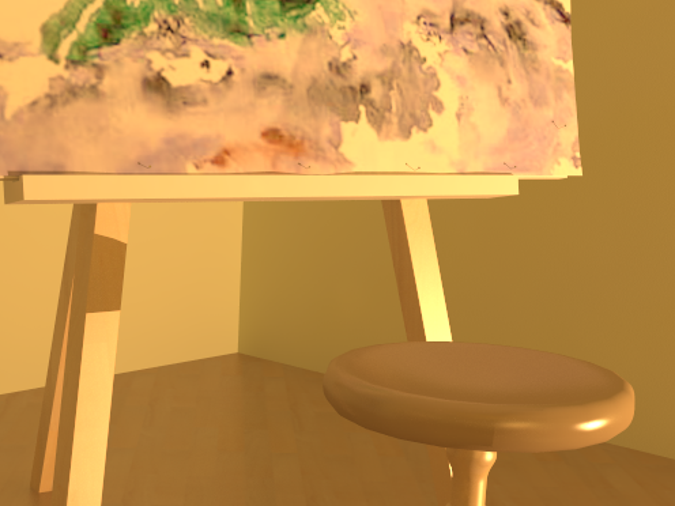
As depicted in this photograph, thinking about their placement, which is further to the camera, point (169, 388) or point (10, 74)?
point (169, 388)

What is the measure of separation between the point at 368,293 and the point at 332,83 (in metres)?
1.92

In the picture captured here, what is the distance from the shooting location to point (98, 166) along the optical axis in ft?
4.95

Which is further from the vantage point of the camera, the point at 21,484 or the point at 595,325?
the point at 595,325

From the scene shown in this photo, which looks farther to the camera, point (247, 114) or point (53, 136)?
point (247, 114)

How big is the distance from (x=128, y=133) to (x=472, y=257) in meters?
1.95

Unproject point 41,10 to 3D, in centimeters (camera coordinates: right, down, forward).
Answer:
(-36, -30, 149)

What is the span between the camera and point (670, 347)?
3.01 metres

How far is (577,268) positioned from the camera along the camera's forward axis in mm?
3167

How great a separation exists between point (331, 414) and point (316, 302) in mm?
564

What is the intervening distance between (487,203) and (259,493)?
3.77 ft

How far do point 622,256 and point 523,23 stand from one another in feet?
4.14

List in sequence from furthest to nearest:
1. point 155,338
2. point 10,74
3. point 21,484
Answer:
point 155,338 → point 21,484 → point 10,74

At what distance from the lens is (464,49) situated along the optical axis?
1878 millimetres

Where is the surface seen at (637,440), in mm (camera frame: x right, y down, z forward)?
(759, 476, 3083)

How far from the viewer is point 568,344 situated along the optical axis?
320cm

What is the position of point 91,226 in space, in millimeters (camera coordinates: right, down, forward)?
(-322, -35, 1572)

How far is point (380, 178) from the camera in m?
1.75

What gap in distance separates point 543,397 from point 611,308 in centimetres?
184

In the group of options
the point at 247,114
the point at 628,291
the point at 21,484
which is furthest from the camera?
the point at 628,291

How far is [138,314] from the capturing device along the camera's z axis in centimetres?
364

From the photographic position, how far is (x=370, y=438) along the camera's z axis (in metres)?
3.05

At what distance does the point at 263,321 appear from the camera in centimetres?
391
